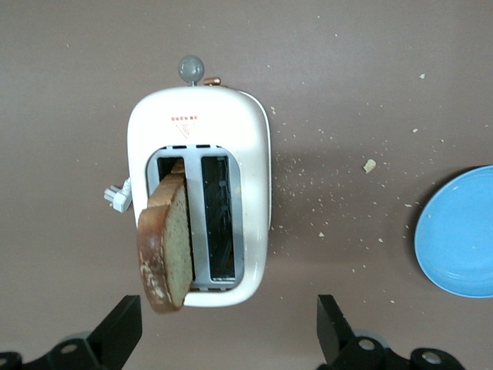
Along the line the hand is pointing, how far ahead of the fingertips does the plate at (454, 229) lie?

26.4 centimetres

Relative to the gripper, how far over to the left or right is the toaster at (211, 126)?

2.3 centimetres left

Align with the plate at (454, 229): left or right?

right

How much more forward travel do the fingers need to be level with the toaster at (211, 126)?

10.6 centimetres

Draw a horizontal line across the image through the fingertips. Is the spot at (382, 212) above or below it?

above

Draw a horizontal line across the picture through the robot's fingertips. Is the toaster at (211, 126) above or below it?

above

